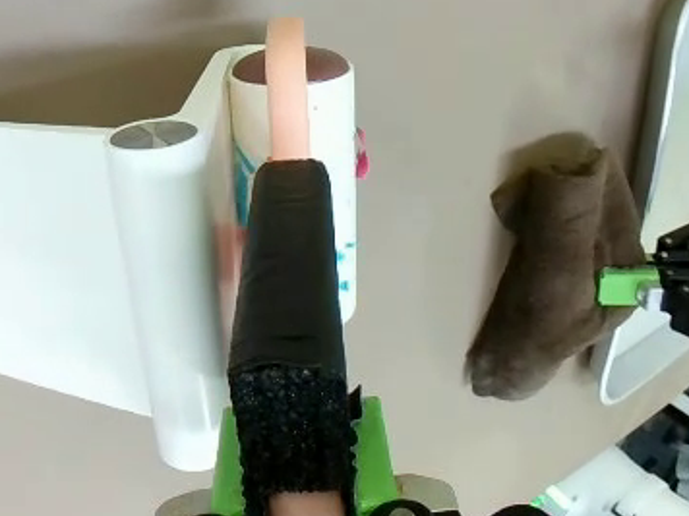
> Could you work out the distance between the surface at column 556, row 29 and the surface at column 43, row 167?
0.291 m.
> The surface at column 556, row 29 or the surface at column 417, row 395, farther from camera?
The surface at column 417, row 395.
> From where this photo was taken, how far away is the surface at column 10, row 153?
0.195 m.
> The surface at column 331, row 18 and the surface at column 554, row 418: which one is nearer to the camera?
The surface at column 331, row 18.
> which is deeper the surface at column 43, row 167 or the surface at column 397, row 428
The surface at column 397, row 428.
